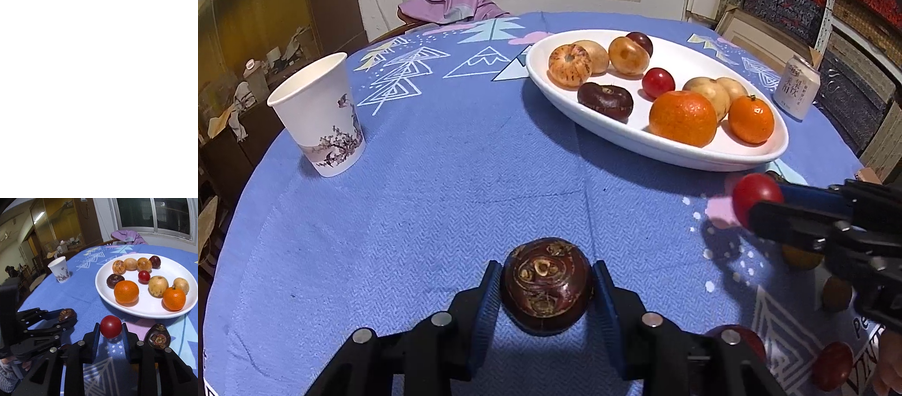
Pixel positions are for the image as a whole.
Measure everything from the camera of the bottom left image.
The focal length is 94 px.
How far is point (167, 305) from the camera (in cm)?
14.6
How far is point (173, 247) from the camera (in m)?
0.88
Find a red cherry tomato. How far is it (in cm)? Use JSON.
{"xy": [110, 326], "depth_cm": 11.2}
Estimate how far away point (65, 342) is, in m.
0.16
